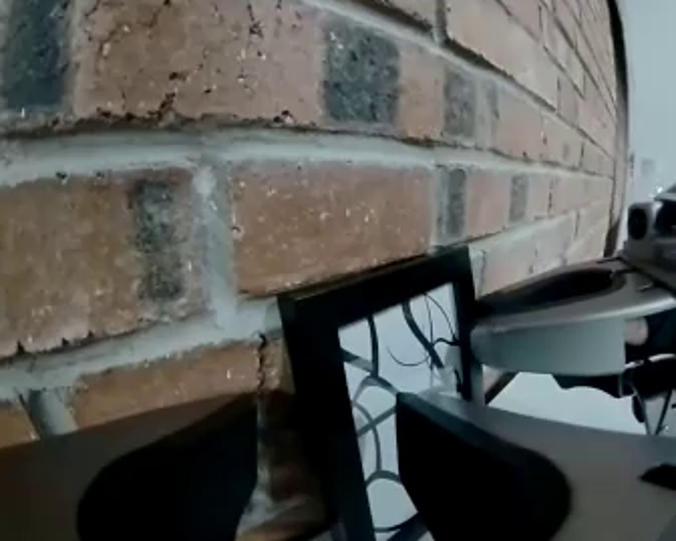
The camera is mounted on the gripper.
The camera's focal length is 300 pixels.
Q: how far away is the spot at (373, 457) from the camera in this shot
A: 12.9 cm.
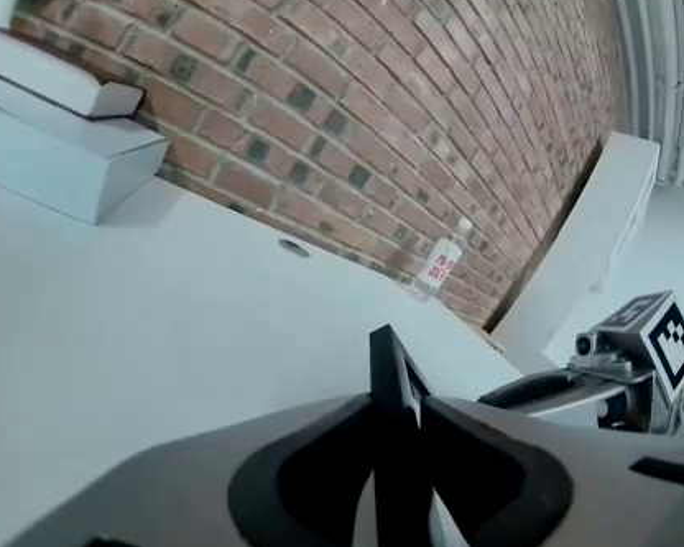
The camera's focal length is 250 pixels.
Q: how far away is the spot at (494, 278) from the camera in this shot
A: 90.5 cm.
